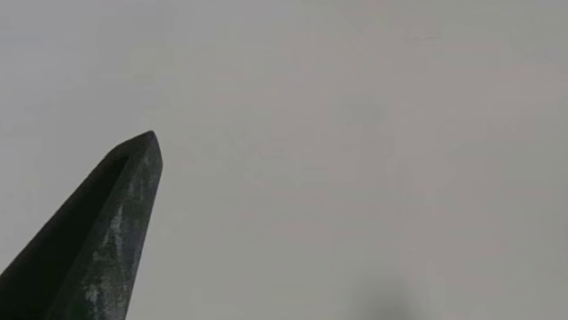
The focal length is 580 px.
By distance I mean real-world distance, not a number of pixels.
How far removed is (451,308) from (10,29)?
304mm

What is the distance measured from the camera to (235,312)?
0.201m

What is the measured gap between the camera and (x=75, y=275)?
0.083m

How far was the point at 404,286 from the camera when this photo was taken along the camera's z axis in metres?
0.199

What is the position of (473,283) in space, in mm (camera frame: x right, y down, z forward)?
(66, 43, 196)

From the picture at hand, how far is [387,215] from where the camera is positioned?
22.3 cm

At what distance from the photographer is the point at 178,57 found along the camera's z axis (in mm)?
318

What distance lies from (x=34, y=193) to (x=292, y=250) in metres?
0.117

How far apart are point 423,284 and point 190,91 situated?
15.6 centimetres

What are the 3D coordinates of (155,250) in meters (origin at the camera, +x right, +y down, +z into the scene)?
(-0.048, 0.034, 0.224)

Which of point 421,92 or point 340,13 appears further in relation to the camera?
point 340,13

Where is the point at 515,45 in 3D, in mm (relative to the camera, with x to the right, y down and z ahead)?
(121, -60, 294)

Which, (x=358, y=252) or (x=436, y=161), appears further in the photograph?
(x=436, y=161)

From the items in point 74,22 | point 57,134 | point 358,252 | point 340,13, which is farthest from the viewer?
point 74,22

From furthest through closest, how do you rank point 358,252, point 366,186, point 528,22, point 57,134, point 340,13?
point 340,13 → point 528,22 → point 57,134 → point 366,186 → point 358,252

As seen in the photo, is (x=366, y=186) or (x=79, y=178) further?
(x=79, y=178)

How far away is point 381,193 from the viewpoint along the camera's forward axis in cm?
23.2

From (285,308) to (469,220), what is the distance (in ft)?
0.255

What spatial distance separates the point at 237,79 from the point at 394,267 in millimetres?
138

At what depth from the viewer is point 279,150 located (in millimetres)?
256

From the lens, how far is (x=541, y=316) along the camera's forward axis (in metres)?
0.184

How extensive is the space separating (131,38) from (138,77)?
0.134 ft

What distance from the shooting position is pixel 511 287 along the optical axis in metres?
0.194
